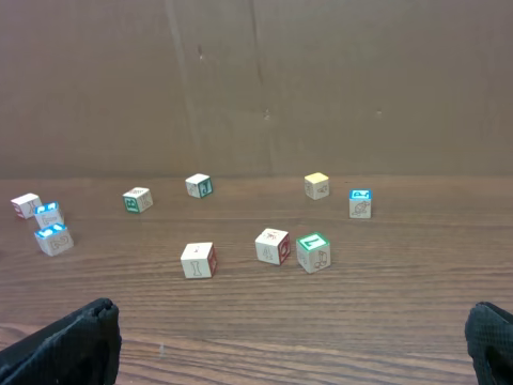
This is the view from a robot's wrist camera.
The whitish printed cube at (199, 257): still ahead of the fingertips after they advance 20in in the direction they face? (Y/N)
N.
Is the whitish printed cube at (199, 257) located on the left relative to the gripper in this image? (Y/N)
Y.
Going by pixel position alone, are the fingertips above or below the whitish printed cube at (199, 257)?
Below.
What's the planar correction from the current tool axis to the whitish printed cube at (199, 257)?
Left 4.6in and down 6.2in.
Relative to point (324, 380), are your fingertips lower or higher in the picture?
Higher.
